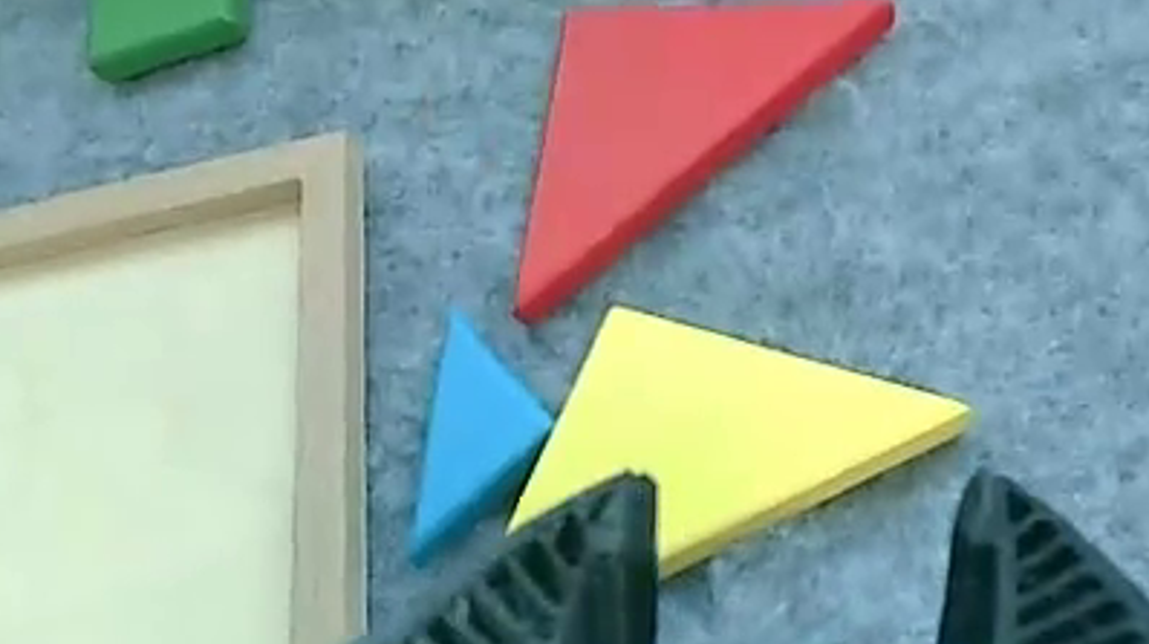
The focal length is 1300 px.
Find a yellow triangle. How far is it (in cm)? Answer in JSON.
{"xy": [746, 431], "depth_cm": 21.7}
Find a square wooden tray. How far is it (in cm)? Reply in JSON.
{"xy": [73, 469], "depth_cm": 25.0}
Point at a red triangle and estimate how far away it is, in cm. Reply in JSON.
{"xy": [662, 90], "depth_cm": 25.6}
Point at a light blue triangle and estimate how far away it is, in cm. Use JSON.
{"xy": [489, 425], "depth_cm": 22.9}
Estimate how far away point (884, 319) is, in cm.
23.4
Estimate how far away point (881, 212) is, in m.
0.243
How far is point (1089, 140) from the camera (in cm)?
24.2
